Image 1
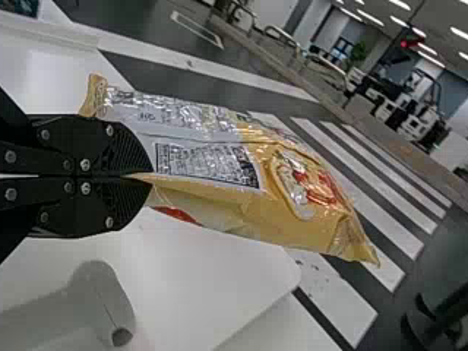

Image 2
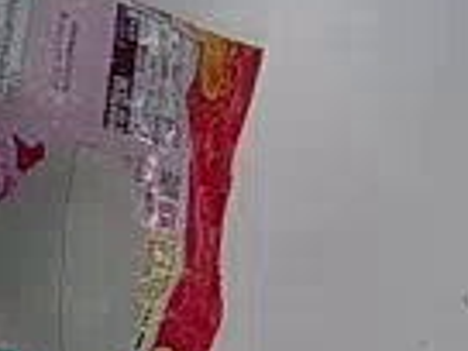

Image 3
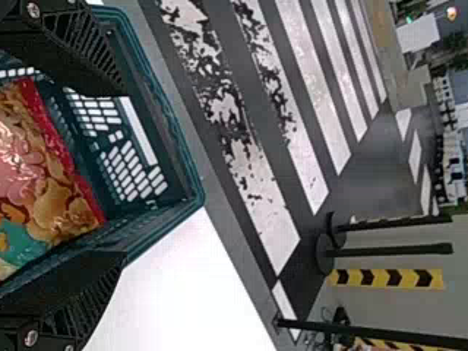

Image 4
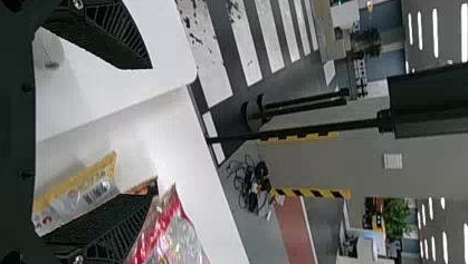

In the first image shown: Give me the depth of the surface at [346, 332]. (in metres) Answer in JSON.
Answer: {"answer_m": 1.56}
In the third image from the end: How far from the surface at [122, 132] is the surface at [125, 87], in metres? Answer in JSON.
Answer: {"answer_m": 0.02}
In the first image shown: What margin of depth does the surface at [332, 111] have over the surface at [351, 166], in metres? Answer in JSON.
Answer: {"answer_m": 2.33}
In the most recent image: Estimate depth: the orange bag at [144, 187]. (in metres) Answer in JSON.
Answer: {"answer_m": 0.46}
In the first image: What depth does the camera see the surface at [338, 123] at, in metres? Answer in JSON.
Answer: {"answer_m": 5.67}
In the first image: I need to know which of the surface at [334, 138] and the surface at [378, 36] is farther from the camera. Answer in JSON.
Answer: {"answer": "surface at [378, 36]"}
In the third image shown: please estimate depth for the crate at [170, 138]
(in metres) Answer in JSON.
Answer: {"answer_m": 0.31}
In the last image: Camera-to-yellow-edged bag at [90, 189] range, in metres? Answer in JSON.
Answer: {"answer_m": 0.35}
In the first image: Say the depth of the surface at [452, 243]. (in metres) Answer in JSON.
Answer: {"answer_m": 3.48}
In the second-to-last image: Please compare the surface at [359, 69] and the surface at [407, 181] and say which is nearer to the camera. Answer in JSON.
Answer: {"answer": "surface at [359, 69]"}
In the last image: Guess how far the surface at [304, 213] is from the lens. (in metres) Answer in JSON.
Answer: {"answer_m": 3.25}
